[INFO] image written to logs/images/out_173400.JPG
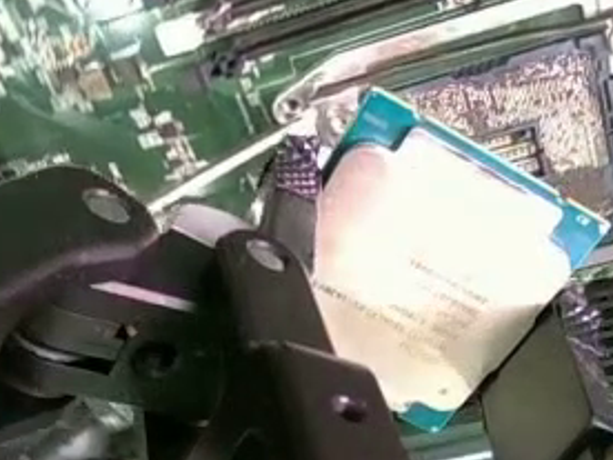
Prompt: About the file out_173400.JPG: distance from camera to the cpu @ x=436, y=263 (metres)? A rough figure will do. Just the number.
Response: 0.14

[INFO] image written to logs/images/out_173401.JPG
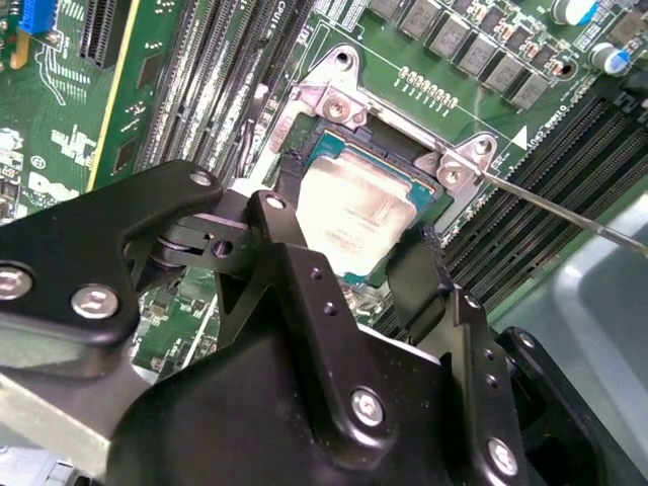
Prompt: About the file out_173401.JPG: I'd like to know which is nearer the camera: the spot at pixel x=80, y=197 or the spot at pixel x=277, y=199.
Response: spot at pixel x=80, y=197

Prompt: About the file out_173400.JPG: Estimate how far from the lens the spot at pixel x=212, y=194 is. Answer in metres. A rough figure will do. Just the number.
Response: 0.24

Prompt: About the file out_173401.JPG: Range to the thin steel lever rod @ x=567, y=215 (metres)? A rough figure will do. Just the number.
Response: 0.10

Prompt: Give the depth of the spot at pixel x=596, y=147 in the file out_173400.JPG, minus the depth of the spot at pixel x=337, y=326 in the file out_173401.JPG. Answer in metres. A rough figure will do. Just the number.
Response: 0.15

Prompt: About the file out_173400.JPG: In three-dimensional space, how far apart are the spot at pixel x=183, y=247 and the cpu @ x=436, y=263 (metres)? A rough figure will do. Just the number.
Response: 0.05

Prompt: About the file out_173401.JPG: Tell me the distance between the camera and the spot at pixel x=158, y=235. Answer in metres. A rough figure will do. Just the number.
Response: 0.09

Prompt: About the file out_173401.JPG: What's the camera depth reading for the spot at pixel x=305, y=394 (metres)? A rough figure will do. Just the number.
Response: 0.07

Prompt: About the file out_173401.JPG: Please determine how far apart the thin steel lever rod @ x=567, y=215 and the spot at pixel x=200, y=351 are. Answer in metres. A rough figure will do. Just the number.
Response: 0.18

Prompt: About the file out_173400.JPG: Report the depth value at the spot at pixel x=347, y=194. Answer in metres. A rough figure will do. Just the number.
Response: 0.14

